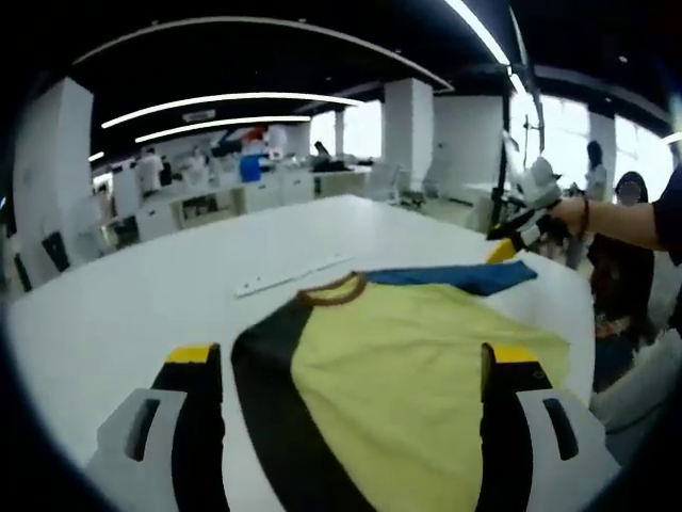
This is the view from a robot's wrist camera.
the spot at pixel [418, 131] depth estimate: 3.514 m
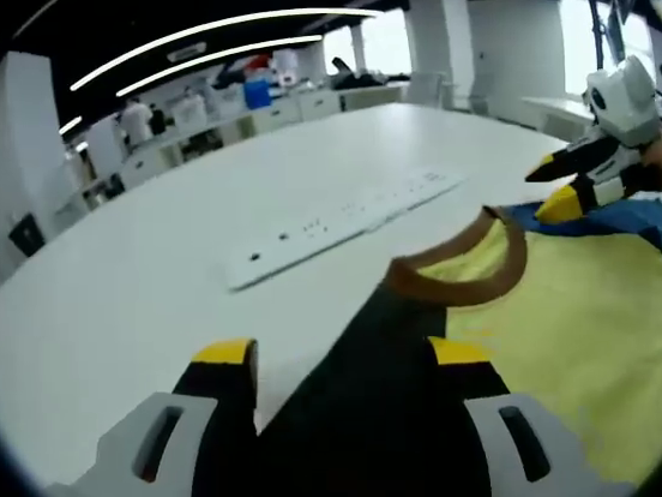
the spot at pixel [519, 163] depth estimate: 0.310 m
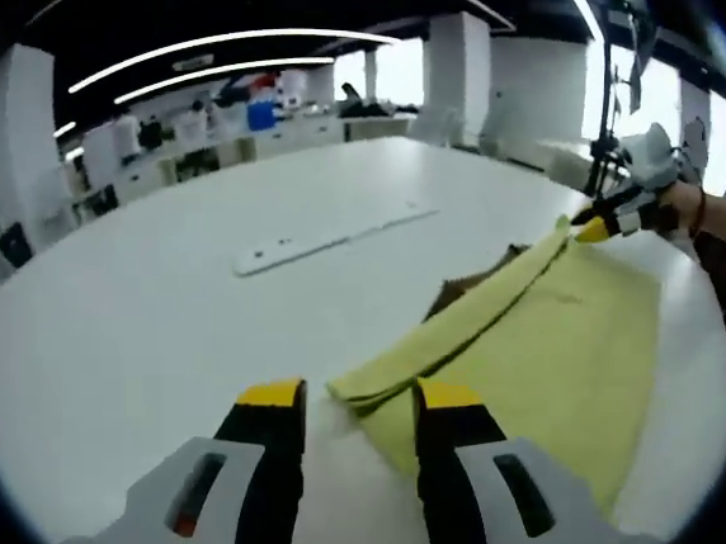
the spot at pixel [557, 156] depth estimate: 1.553 m
